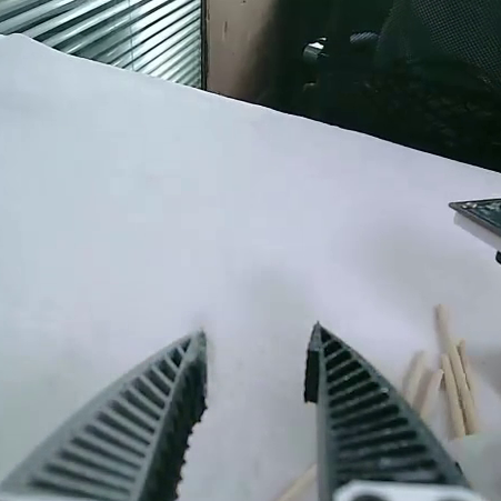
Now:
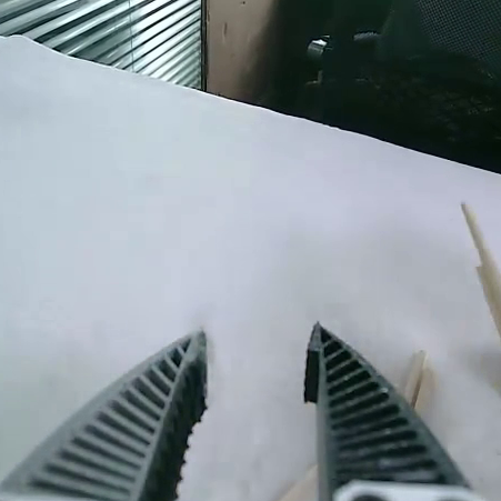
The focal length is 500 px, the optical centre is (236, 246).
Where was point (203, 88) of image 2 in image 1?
[204, 86]
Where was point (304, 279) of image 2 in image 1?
[305, 279]
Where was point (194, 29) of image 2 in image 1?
[194, 28]
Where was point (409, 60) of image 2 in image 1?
[409, 61]
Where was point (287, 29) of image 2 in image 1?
[286, 29]
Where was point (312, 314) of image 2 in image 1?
[313, 314]
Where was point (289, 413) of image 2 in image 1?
[290, 413]
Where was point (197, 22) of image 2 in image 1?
[196, 21]
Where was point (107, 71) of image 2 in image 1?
[106, 70]
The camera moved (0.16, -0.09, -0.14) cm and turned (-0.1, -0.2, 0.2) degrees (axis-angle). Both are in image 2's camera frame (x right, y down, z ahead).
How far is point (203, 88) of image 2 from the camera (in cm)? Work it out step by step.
Match in image 1: (204, 86)
Lens distortion: small
With the camera's turn undone = (204, 86) rotated by (0.1, 0.2, -0.2) degrees = (205, 85)
Disparity in y = 85 - 88 = -3 px, too small to triangulate
Depth by eye ~ 100.9 cm
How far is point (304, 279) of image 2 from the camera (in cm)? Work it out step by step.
Match in image 1: (305, 279)
Lens distortion: small
With the camera's turn undone = (305, 279) rotated by (0.1, 0.2, -0.2) degrees = (307, 278)
Disparity in x = 307 - 304 = 3 px, too small to triangulate
Depth by eye ~ 33.1 cm
